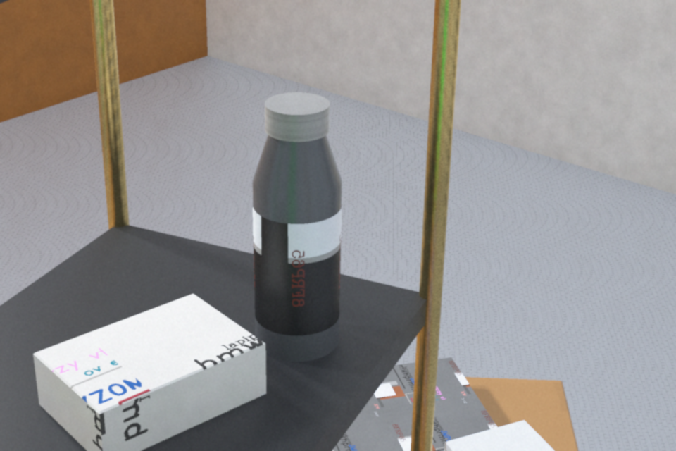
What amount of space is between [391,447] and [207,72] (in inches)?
125.24

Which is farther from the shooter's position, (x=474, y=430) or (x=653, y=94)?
(x=653, y=94)

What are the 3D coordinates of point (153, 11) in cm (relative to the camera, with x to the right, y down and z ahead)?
(-62.5, -72.5, 385.4)

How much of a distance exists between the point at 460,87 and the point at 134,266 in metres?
2.874

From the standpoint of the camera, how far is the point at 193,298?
1.828ft

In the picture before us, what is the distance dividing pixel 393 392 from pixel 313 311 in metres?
0.421

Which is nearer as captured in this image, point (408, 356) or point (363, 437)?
point (363, 437)

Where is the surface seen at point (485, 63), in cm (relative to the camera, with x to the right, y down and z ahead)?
(43.6, -48.0, 335.6)

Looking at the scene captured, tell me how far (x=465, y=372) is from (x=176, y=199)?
41.61 inches

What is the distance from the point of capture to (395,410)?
932 mm

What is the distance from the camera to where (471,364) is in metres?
2.330

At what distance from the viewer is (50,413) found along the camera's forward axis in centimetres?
51.6

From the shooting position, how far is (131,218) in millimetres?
2916

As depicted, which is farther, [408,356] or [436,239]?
[408,356]

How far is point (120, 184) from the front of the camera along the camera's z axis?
679 millimetres

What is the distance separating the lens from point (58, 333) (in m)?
0.581

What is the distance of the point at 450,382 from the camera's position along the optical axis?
969 mm

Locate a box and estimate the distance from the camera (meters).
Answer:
(150, 375), 0.496 meters
